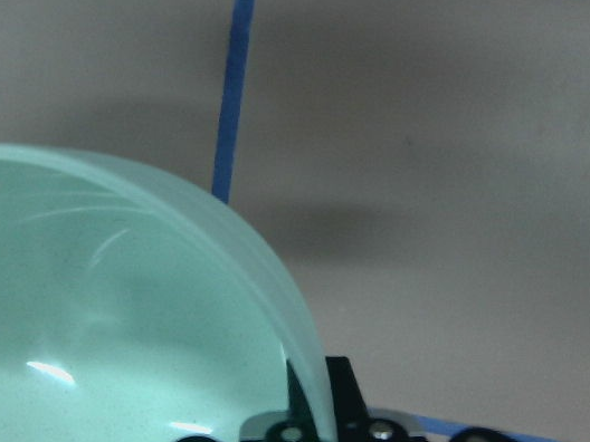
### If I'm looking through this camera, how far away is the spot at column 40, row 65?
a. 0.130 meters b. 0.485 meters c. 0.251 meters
c

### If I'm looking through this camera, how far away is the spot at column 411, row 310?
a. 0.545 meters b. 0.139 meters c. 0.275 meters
c

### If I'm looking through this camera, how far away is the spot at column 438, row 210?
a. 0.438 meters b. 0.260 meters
b

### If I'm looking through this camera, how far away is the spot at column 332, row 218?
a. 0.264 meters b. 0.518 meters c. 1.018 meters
a

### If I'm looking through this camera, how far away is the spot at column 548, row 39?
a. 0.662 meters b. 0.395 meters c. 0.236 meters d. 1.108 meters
c

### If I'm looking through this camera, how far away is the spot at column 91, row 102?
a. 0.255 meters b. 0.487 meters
a

